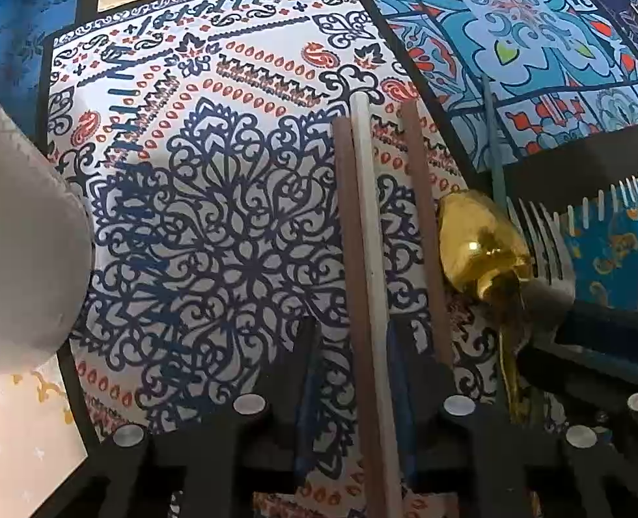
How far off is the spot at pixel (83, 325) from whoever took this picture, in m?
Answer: Estimated at 0.13m.
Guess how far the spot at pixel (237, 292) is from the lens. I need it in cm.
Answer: 13cm from the camera.
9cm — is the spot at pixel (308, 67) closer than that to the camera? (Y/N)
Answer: N.
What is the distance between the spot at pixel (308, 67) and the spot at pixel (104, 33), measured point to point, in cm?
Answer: About 11cm.
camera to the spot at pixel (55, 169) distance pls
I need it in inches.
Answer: That's 6in.
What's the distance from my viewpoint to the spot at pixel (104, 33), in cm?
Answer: About 16cm from the camera.
